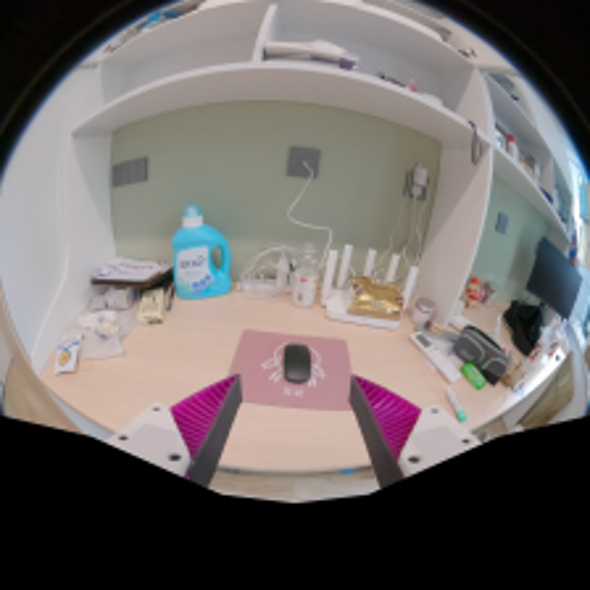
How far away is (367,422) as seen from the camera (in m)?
0.11

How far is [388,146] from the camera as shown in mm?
564

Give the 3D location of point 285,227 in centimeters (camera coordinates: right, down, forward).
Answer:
(-3.0, -20.7, 69.9)

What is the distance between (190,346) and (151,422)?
461 millimetres

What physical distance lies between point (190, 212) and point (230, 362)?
0.41 meters

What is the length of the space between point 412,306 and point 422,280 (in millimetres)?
103

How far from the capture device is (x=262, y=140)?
559 mm

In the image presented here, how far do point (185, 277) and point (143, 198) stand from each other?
1.122ft

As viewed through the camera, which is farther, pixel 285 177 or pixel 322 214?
pixel 322 214

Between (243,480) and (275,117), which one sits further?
(243,480)

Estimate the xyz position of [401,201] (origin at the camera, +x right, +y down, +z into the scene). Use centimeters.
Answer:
(35.2, -30.7, 66.2)

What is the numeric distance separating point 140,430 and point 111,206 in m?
0.90

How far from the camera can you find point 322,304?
27.13 inches

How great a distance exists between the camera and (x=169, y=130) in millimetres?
501

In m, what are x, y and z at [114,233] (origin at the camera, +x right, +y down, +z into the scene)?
(-0.695, -0.235, 0.652)

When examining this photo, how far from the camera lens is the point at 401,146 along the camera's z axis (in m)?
0.56

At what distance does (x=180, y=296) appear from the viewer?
655mm

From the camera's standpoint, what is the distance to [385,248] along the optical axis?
743mm

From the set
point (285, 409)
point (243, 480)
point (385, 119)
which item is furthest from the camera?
point (243, 480)

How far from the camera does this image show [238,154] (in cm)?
57.5

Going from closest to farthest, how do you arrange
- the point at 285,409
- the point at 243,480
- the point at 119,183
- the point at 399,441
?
the point at 399,441 < the point at 285,409 < the point at 119,183 < the point at 243,480

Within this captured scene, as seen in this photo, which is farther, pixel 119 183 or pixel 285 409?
pixel 119 183

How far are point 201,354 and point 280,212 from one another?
1.523 ft
